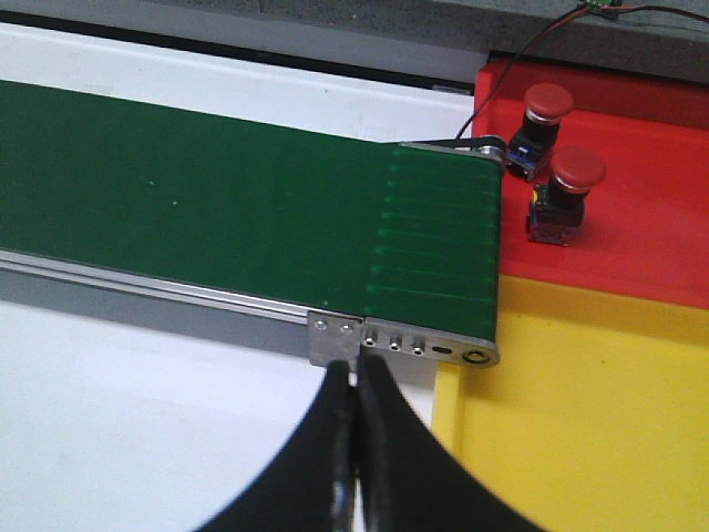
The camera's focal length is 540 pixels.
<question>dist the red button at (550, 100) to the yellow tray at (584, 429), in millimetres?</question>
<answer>It comes to 245mm.</answer>
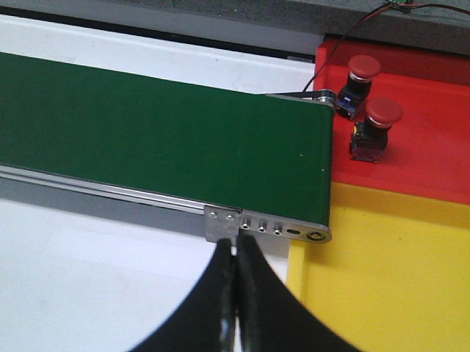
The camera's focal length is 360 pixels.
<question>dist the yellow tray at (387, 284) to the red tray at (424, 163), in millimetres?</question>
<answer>It comes to 172mm.</answer>
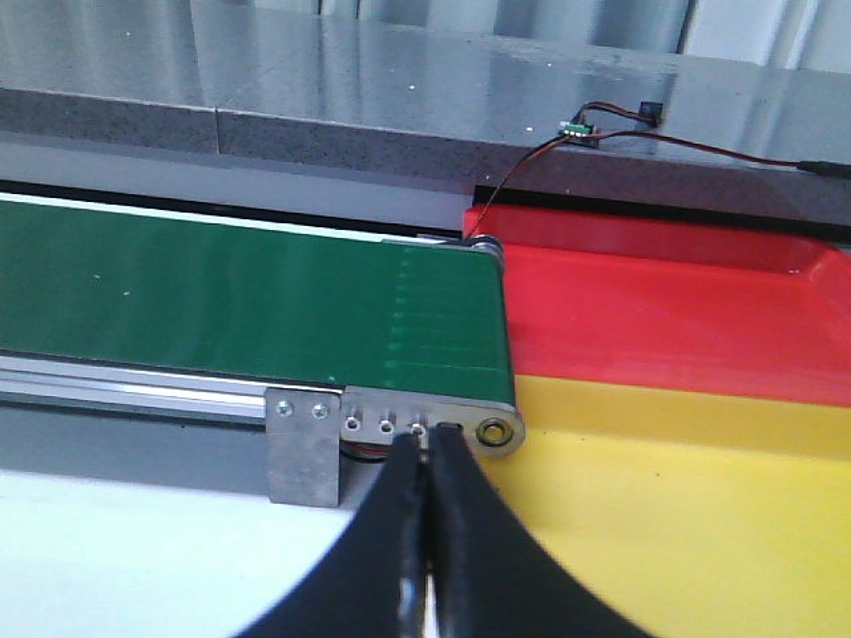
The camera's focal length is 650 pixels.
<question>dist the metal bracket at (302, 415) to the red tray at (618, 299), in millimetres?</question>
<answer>It comes to 314mm.</answer>
